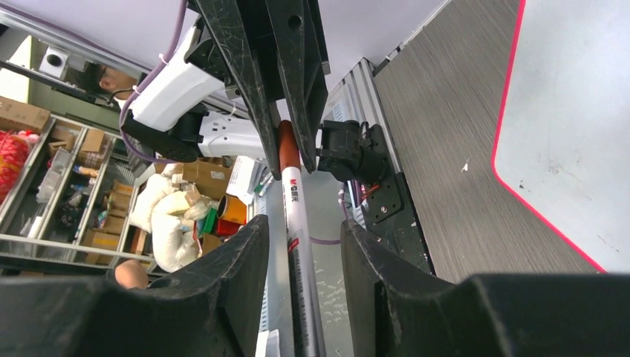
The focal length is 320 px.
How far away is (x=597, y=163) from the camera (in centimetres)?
26.6

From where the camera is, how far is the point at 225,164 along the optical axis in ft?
11.006

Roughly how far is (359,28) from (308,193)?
394 millimetres

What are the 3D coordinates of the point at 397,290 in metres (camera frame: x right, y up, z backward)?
(0.017, -0.021, -0.062)

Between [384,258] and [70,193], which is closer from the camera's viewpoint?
[384,258]

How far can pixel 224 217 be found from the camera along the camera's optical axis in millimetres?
2951

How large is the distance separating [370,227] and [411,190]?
0.344ft

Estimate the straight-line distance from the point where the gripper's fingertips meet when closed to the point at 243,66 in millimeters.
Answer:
95

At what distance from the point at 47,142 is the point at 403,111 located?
4.271 m

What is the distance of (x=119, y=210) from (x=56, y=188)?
24.53 inches

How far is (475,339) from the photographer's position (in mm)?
35

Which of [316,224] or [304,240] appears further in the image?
[316,224]

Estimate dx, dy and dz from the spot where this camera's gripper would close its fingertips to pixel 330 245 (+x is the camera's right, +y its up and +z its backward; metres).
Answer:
(0.043, -0.111, -0.518)

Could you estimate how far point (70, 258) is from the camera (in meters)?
3.224

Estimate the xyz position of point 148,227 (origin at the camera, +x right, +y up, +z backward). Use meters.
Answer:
(-1.639, -0.457, -3.217)

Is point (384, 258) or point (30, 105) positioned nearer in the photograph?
point (384, 258)

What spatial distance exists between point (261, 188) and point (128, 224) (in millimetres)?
3182

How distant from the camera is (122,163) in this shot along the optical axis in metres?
3.818

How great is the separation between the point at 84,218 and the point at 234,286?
13.291 ft

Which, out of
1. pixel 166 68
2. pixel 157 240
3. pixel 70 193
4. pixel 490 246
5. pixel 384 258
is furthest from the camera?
pixel 70 193

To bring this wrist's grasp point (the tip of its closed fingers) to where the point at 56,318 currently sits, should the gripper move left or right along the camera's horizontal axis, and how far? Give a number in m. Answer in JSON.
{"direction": "left", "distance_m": 0.022}

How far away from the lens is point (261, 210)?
989mm

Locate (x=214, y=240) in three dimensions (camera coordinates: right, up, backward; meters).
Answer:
(-0.878, -0.527, -2.916)

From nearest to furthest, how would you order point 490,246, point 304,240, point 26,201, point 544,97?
1. point 304,240
2. point 544,97
3. point 490,246
4. point 26,201

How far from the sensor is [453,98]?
52.2 centimetres

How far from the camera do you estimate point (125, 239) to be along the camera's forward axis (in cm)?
347.3

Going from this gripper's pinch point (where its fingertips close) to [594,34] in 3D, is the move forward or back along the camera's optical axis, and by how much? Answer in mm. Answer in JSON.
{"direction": "forward", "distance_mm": 86}
